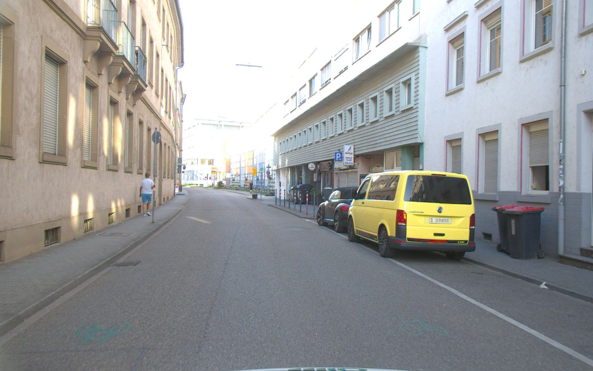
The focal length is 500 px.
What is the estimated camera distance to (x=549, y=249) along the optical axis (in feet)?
36.0

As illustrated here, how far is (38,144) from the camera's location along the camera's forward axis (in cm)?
974

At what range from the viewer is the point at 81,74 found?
1234cm

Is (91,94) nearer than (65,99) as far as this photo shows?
No

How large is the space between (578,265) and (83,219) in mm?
11386

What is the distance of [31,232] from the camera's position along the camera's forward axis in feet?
31.1

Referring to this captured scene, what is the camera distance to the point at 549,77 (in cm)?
1103

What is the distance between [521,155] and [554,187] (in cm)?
148

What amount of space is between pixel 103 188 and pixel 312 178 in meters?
23.0

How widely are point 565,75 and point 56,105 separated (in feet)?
36.2

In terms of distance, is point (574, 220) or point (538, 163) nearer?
point (574, 220)

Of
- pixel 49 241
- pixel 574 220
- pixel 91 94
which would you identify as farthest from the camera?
pixel 91 94

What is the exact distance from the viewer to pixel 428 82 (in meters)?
18.1

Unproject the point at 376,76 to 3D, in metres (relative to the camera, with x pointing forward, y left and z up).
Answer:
(22.87, -3.46, 4.63)

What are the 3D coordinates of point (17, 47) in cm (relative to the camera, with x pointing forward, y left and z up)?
(877, 499, 225)

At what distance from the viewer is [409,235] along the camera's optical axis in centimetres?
1045

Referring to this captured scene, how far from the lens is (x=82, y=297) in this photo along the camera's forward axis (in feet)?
22.1

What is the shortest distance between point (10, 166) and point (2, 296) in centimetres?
299

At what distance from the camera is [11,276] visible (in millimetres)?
7613

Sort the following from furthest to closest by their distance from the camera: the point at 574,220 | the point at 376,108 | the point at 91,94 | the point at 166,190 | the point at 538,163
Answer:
the point at 166,190
the point at 376,108
the point at 91,94
the point at 538,163
the point at 574,220

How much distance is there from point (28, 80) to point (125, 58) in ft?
21.6

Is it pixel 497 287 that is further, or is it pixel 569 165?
pixel 569 165

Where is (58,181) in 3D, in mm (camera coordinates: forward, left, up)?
(10965, 5338, 11)
